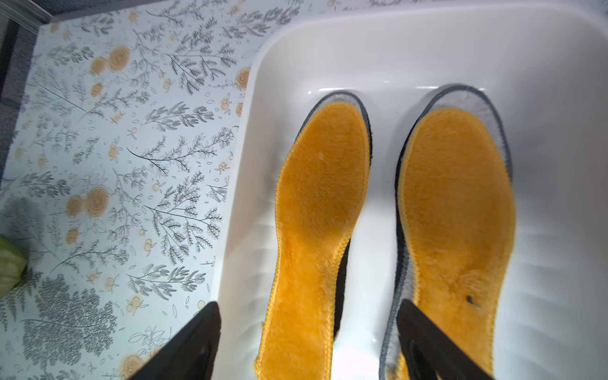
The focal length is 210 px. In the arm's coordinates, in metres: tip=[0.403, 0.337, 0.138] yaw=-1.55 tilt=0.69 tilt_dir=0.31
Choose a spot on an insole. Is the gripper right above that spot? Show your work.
Insole: pixel (454, 195)
Spot straight below the gripper: (330, 280)
Gap right in the picture: about 0.095 m
Gap up in the picture: about 0.061 m
Picture right, in the arm's axes = (cos(yaw), sin(yaw)) = (cos(-1.55), sin(-1.55)) = (0.021, -1.000)
Picture up, in the arm's axes = (-sin(yaw), cos(yaw)) = (1.000, 0.021)
Move = gap right * picture right + gap up * picture up = 0.095 * (0.021, -1.000) + 0.061 * (1.000, 0.021) = (0.063, -0.094) m
New position = tip + move = (0.403, 0.337) + (0.063, -0.094) = (0.466, 0.243) m
Length of the move = sqrt(0.063^2 + (-0.094)^2) = 0.113 m
Lined up (within 0.02 m)? 0.113 >= 0.02, so no
